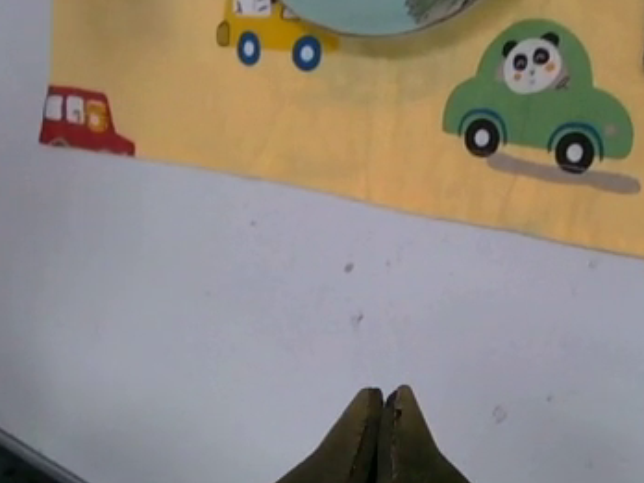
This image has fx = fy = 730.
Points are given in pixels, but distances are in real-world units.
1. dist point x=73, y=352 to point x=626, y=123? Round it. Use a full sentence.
Between point x=73, y=352 and point x=626, y=123, the distance is 16 inches.
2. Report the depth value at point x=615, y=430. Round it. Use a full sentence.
The range from the camera to point x=615, y=430 is 12 inches.
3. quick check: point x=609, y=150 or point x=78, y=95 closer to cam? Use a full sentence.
When point x=609, y=150 and point x=78, y=95 are compared by distance to the camera, the closer is point x=609, y=150.
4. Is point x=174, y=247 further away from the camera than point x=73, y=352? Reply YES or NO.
NO
